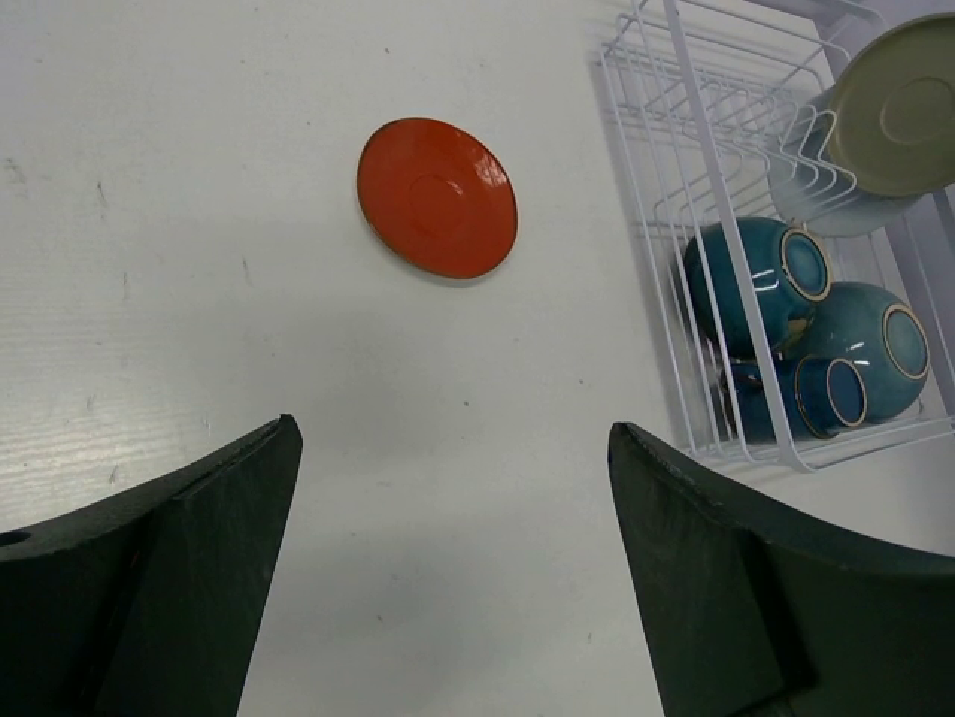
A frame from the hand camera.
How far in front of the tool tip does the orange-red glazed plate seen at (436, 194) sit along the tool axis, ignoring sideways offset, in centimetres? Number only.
27.2
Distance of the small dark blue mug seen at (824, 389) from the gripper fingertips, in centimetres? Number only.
35.8
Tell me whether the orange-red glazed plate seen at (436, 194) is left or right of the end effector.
left
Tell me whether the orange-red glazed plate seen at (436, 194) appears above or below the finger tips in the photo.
above
